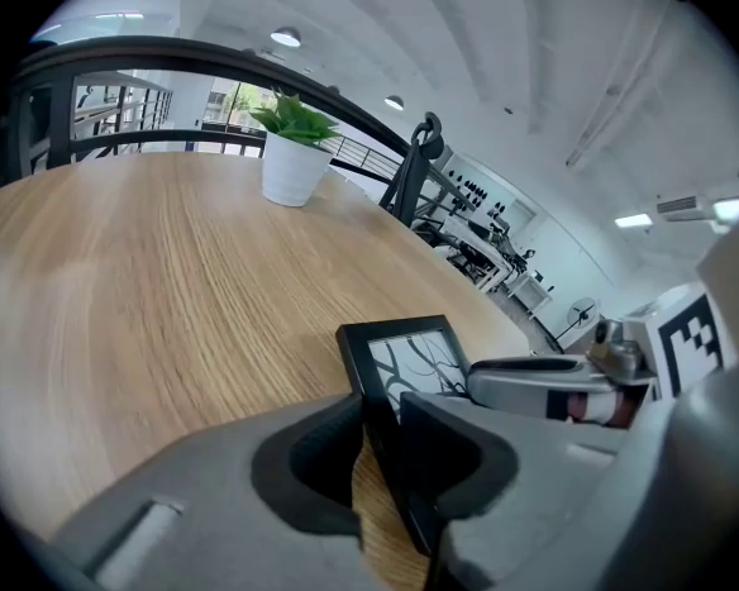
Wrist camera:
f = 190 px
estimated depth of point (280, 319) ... 14.4 centimeters
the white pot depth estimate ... 21.5 centimeters
